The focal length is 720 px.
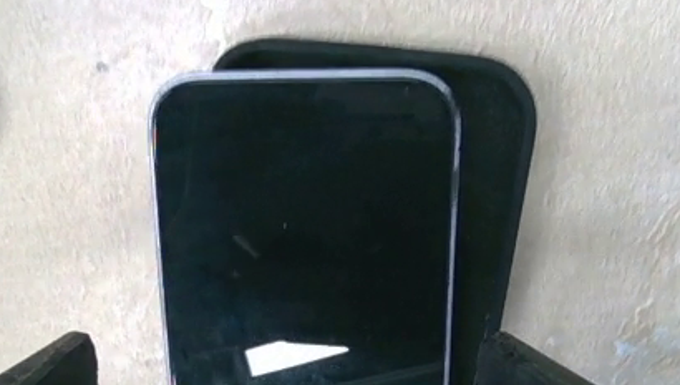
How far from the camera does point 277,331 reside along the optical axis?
0.568 feet

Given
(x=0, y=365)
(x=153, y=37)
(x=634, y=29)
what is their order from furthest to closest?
1. (x=0, y=365)
2. (x=153, y=37)
3. (x=634, y=29)

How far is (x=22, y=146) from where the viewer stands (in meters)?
0.197

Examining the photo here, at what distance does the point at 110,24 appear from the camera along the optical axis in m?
0.184

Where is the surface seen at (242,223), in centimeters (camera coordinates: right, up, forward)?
(-2.3, -0.7, 17.0)

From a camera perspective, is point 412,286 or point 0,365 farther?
point 0,365

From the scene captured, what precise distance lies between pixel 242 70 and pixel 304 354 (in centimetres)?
6.9

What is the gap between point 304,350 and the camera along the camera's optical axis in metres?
0.174

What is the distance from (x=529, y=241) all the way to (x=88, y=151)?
4.63 inches

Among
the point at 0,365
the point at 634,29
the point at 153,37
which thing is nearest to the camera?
the point at 634,29

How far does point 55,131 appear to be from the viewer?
0.637 ft

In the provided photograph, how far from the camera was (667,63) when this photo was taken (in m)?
0.163

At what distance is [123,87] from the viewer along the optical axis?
0.614 ft

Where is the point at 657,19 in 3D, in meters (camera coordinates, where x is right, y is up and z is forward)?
(0.067, 0.036, 0.161)

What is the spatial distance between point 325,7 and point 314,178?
4.0cm

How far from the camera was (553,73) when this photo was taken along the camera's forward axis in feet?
0.549

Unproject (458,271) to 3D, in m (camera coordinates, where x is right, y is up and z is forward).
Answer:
(0.027, -0.019, 0.169)

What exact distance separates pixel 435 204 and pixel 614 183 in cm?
4.2

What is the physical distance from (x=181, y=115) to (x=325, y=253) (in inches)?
1.80

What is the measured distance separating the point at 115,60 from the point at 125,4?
14mm

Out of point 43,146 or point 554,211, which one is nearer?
point 554,211

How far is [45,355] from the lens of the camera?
0.123 m

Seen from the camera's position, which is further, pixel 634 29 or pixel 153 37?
pixel 153 37
